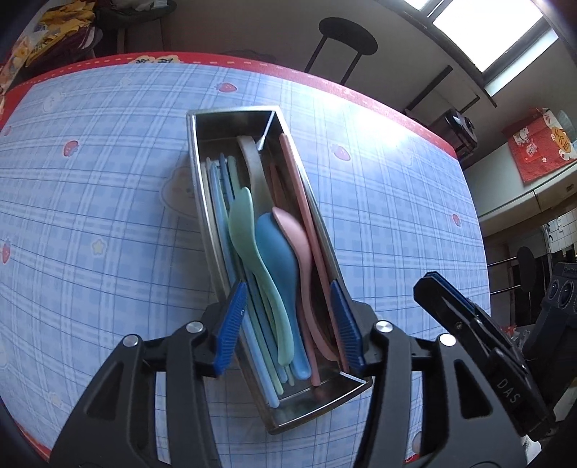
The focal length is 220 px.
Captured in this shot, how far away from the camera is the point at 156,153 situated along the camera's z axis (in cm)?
19.2

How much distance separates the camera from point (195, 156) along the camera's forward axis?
16.2 centimetres

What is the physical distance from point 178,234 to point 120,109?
197 millimetres

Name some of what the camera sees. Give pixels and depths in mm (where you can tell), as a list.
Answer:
- blue checked bench (90, 216)
- pink stick (299, 187): 183 mm
- blue spoon (276, 252): 170 mm
- green spoon (249, 238): 168 mm
- pink spoon (294, 230): 175 mm
- grey-brown handle (252, 162): 202 mm

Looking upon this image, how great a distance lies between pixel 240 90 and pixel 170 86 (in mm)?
100

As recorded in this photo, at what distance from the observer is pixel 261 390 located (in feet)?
0.407

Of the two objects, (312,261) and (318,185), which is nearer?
(312,261)

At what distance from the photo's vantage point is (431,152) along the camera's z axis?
0.378 m

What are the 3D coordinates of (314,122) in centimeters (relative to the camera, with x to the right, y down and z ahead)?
(3.5, -14.8, 27.7)

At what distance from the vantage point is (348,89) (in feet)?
1.126

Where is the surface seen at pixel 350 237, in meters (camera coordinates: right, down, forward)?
(0.067, 0.006, 0.235)

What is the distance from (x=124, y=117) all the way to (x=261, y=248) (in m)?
0.236

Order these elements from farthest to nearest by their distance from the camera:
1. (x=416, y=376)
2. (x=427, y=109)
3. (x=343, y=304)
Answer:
(x=427, y=109) → (x=416, y=376) → (x=343, y=304)

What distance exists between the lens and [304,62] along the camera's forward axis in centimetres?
84.9

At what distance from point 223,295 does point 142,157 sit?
16.7 cm

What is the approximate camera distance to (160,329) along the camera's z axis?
0.148m

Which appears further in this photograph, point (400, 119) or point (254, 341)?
point (400, 119)

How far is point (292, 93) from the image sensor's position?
0.286 metres
